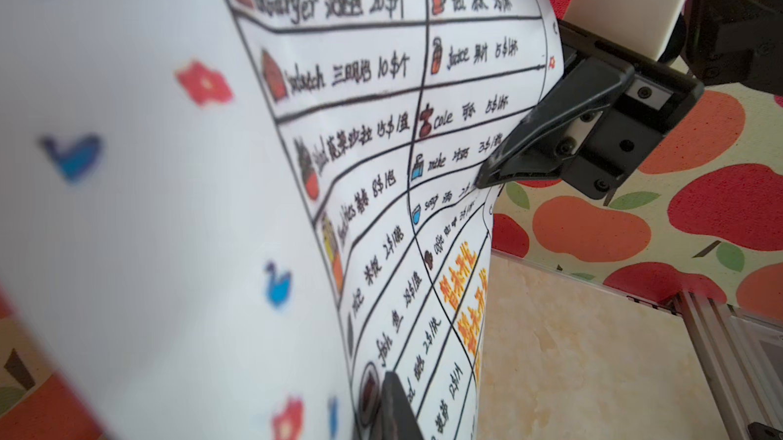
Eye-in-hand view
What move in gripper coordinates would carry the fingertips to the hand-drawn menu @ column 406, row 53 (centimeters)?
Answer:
1.0 cm right / 8.1 cm up / 3.3 cm forward
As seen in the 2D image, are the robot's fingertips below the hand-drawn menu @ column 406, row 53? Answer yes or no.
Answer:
yes
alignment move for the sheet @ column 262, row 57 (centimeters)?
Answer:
1.8 cm left / 8.3 cm up
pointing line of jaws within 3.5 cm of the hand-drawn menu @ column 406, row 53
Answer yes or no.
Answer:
no
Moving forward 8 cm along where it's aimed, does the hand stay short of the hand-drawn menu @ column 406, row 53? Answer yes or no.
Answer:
no
